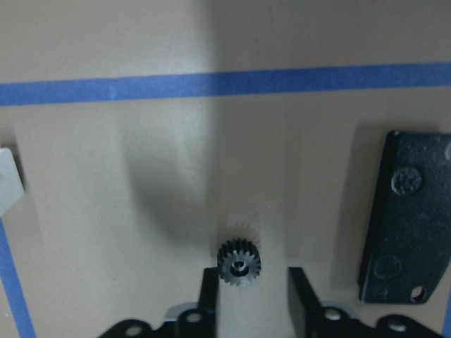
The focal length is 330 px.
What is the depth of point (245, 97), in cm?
14.5
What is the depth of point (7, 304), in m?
0.18
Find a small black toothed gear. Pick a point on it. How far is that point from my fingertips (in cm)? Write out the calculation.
Where the fingertips would meet: at (252, 287), depth ≈ 16.0 cm
Small black toothed gear: at (238, 257), depth ≈ 15.5 cm
Ahead = object depth - fingertip depth = 15.5 - 16.0 = -0.5 cm
Right of the fingertips ≈ -0.7 cm
Down from the fingertips ≈ -1.6 cm
Total distance = √(ahead² + right² + down²) = √((-0.5)² + (-0.7)² + (-1.6)²) = 1.8 cm
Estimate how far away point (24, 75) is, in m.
0.14
